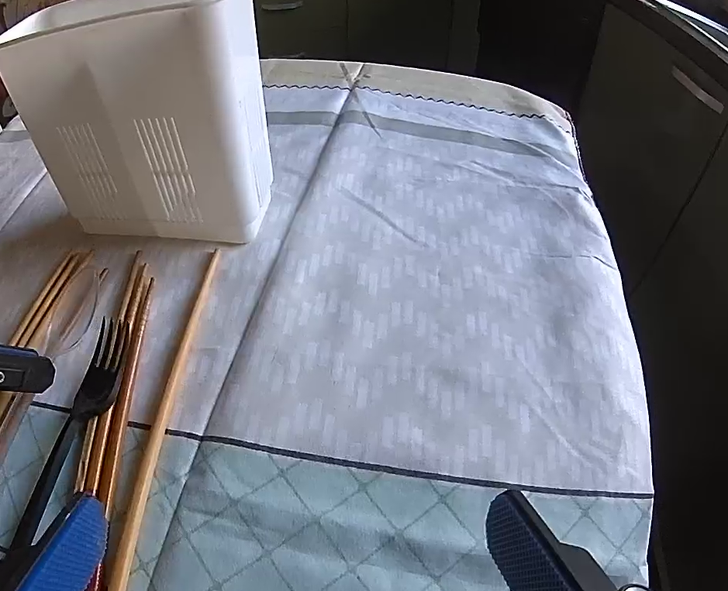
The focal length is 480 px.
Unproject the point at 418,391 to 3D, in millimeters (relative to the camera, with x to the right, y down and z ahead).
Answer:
(27, 46, 231)

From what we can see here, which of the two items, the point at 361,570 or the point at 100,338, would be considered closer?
the point at 361,570

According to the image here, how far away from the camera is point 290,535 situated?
7.19 inches

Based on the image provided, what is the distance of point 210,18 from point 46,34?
0.08 metres

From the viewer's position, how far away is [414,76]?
0.45m

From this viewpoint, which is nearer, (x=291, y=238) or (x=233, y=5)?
(x=233, y=5)

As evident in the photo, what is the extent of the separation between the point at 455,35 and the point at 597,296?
5.519 ft

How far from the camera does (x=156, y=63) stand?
0.609 ft

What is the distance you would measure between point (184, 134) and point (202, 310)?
0.322 feet

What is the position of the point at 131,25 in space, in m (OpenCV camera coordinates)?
(-0.094, -0.124, 0.168)

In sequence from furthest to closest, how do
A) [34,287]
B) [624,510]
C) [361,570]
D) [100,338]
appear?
[34,287] > [100,338] > [624,510] > [361,570]

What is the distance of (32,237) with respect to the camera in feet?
0.97

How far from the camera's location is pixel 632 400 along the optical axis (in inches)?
9.30

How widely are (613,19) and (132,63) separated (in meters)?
0.96

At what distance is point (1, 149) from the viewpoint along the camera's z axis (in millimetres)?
384

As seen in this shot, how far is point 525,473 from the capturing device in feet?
0.68

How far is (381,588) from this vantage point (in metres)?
0.17

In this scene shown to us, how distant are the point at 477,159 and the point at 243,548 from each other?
31.3cm

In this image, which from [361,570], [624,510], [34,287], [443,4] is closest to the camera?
[361,570]

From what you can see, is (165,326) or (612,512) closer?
(612,512)

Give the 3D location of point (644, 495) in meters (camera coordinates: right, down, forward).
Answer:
(0.150, 0.094, 0.201)

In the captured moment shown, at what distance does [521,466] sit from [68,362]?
0.25 metres

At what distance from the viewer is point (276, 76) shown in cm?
44.1
